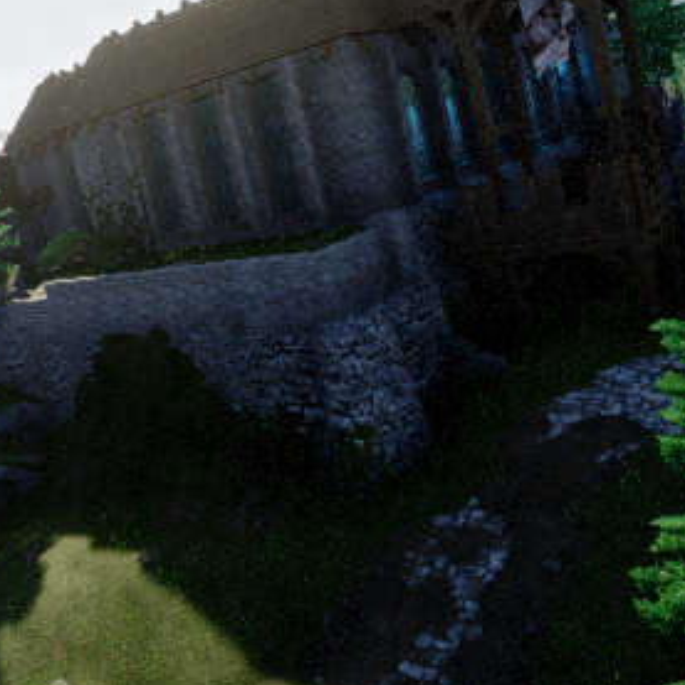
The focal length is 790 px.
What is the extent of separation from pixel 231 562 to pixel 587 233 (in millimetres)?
13820

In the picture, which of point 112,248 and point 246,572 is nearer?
point 246,572

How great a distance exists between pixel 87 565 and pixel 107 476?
14.5 feet

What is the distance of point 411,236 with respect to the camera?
82.5 ft

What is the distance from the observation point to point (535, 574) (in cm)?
1711

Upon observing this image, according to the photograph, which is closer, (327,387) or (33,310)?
(327,387)

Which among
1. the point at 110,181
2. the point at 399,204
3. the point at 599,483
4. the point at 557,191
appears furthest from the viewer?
the point at 110,181

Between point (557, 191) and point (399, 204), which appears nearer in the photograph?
point (557, 191)

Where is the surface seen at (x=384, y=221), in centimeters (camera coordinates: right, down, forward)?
(119, -382, 2417)

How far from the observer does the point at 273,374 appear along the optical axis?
23692 mm

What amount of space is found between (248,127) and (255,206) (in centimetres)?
284

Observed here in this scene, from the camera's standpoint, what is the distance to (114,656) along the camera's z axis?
19401 mm

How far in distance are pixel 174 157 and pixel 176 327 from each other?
7556mm

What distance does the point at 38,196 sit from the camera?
39709 millimetres

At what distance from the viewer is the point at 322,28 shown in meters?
24.0

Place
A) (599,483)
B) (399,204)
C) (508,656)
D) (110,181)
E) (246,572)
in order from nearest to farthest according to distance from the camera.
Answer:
1. (508,656)
2. (599,483)
3. (246,572)
4. (399,204)
5. (110,181)

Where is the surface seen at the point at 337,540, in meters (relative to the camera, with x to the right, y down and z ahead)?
(-0.26, 4.65, 20.39)

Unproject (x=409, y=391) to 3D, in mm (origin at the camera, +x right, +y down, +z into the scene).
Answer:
(1666, 1162, 22167)

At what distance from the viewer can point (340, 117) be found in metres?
25.2

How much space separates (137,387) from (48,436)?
6193 millimetres

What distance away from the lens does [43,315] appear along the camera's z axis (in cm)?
3017

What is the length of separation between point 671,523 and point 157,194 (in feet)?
81.1

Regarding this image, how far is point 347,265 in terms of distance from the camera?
22554 mm
